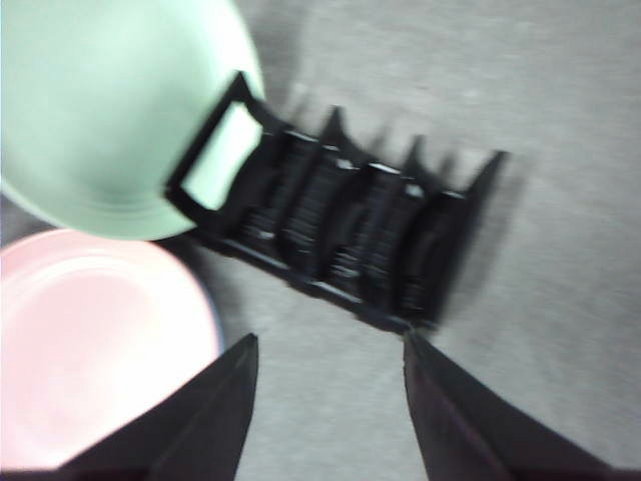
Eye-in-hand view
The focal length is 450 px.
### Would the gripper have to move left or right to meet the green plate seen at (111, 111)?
I'd say left.

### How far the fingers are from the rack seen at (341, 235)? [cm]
The fingertips are 20.5 cm from the rack seen at (341, 235).

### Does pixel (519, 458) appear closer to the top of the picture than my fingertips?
No.

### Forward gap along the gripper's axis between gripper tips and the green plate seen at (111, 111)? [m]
0.202 m more.

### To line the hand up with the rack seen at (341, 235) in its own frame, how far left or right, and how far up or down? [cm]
To center the rack seen at (341, 235) on the tool axis, the gripper moves 0.9 cm right and 4.4 cm down.

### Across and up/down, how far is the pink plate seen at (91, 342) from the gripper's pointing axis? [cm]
In the gripper's frame, pointing the fingers straight at the pink plate seen at (91, 342) calls for a shift of 17.1 cm left and 11.6 cm down.

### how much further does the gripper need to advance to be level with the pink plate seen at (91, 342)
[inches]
Roughly 6.9 in ahead of the tips.

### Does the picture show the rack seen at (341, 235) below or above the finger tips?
The rack seen at (341, 235) appears above the finger tips in the picture.

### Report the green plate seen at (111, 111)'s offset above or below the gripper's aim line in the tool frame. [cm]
The TCP, moving up or down in the gripper's own frame to center on the green plate seen at (111, 111), needs to go 4.3 cm up.

